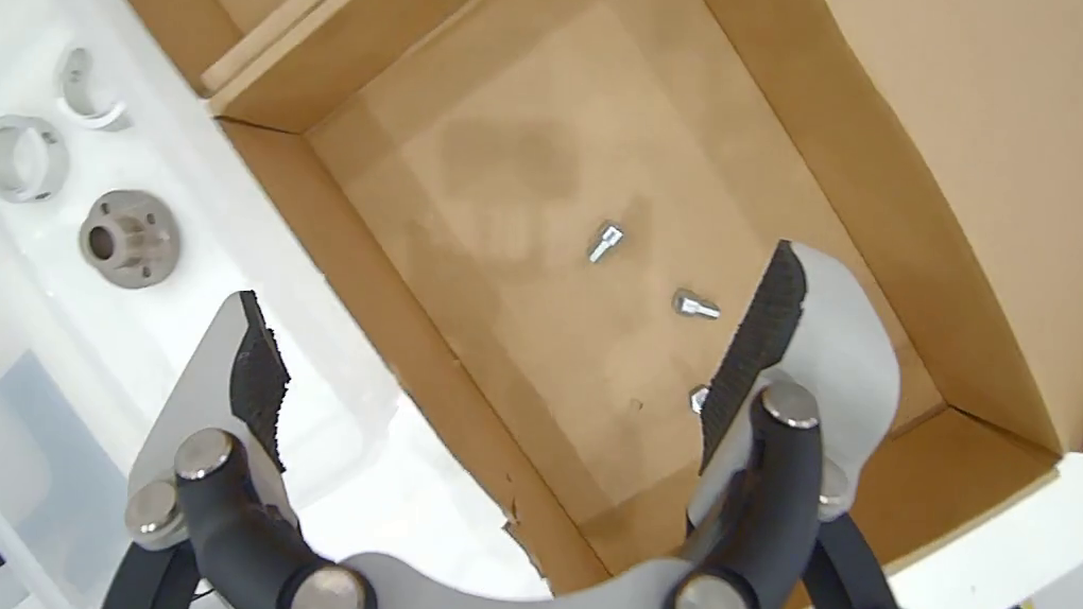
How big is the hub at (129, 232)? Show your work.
Physical size ≈ 5.4 cm
Opposite edges: (129, 190), (129, 289)
Size in the image = 289 - 190 = 99 px
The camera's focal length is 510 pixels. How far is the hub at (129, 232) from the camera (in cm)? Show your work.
Distance from the camera = focal length * physical size / size in the image = 510 * 5.4 / 99 = 27.8 cm
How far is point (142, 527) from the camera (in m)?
0.072
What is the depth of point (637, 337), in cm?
26.4
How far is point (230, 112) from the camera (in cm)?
20.5
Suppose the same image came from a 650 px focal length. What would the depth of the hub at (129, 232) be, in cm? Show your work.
Distance from the camera = focal length * physical size / size in the image = 650 * 5.4 / 99 = 35.5 cm
